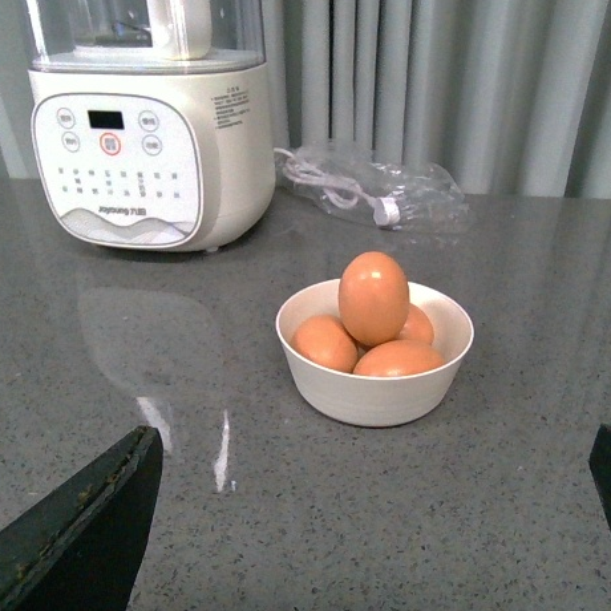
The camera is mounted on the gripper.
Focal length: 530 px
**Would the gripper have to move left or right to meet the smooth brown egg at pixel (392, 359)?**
right

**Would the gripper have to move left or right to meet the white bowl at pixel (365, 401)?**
right

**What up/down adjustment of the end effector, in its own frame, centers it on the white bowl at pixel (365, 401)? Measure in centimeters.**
down 11.1 centimeters

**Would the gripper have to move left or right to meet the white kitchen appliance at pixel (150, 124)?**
left

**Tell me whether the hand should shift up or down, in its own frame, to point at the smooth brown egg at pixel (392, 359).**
down

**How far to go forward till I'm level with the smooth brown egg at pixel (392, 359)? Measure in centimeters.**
17.0 centimeters

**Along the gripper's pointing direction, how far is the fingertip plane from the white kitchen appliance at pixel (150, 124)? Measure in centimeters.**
37.2 centimeters

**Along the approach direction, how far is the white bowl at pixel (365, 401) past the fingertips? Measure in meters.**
0.151 meters

